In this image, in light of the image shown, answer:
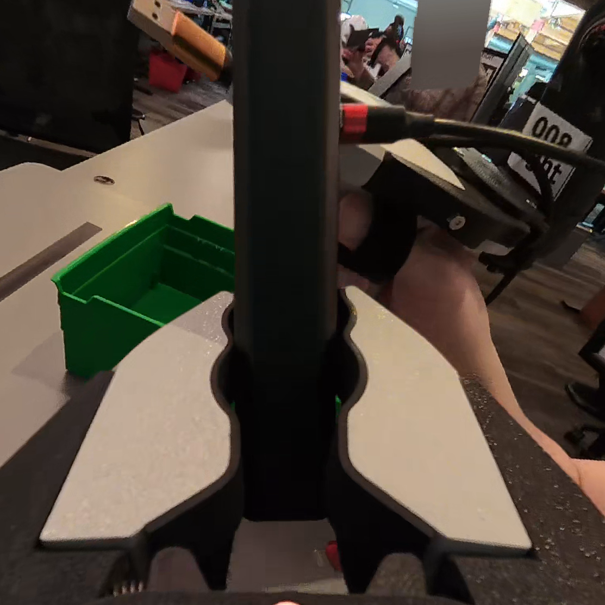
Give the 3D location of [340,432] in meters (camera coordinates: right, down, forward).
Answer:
(0.007, 0.024, 0.078)

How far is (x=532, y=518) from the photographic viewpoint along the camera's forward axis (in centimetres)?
6.5

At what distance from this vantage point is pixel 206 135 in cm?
125.9

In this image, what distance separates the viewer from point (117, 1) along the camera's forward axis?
4.312 ft

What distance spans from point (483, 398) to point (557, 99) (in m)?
0.17

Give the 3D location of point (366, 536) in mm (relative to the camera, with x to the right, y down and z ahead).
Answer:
(10, 38, 69)

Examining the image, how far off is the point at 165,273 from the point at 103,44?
1.16 m

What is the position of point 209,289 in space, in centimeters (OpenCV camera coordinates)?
(-11.8, -1.3, 54.0)

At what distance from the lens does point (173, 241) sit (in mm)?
524

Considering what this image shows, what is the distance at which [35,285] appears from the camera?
46.7 centimetres

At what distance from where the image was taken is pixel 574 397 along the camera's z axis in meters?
2.12

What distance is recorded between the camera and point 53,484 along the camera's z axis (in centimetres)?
6.7

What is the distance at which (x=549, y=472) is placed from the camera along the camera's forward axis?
7.3 centimetres

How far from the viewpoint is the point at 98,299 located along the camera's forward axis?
0.33 metres

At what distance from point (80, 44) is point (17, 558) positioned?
1.60m
